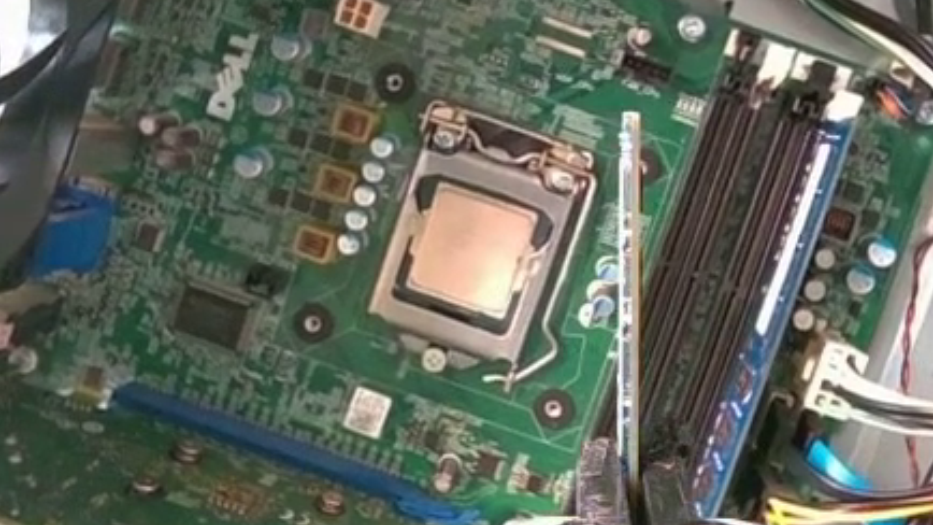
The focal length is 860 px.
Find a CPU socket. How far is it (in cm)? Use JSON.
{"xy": [497, 201], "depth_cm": 24.6}
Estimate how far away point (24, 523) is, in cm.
18.1
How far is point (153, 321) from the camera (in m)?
0.25
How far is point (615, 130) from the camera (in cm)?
25.0
